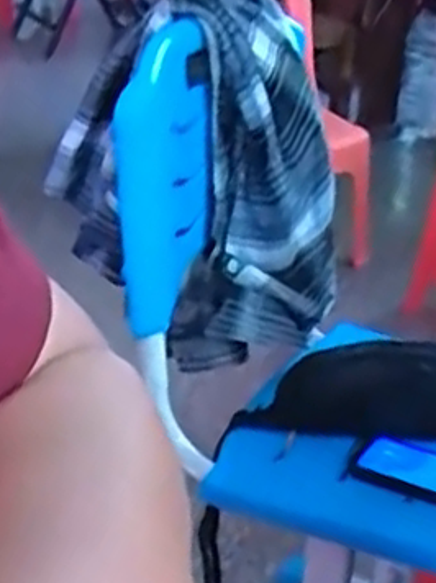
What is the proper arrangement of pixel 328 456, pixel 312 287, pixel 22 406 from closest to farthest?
pixel 22 406 < pixel 328 456 < pixel 312 287

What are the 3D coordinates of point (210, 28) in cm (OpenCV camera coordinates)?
(-0.6, -25.3, 97.8)

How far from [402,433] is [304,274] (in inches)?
8.22

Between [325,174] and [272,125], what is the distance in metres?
0.090

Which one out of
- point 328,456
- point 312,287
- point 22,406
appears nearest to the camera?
point 22,406

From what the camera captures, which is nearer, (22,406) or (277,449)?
(22,406)

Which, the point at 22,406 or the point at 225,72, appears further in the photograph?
the point at 225,72

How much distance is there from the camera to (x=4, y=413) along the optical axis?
25.0cm

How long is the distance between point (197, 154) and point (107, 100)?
119 mm

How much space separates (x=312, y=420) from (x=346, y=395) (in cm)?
4.4

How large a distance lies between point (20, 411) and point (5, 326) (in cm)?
2.2

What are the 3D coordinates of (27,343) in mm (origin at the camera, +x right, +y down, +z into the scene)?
(-49, 14, 260)

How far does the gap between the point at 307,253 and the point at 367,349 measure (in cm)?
12.3

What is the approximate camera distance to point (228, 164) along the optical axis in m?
1.034

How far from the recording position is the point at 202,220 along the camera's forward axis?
1007 mm

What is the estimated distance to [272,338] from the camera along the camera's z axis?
42.02 inches

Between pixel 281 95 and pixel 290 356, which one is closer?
pixel 281 95

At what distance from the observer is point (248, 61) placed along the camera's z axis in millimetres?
972

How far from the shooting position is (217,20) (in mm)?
974

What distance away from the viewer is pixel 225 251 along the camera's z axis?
40.80 inches

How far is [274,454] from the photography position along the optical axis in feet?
3.237

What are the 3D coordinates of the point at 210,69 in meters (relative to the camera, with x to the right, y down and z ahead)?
(-0.006, -0.217, 0.992)

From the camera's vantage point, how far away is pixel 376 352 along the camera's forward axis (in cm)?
100.8
